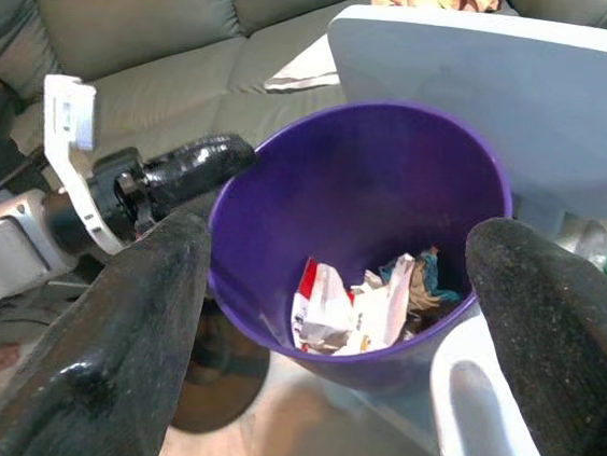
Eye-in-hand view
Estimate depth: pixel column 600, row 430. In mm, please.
61 mm
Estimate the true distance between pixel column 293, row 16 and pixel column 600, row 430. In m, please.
1.039 m
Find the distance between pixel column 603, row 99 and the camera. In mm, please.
363 mm
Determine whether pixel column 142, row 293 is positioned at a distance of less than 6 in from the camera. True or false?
true
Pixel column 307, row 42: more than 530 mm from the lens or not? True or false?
true
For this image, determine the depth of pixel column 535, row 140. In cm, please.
43.2 cm
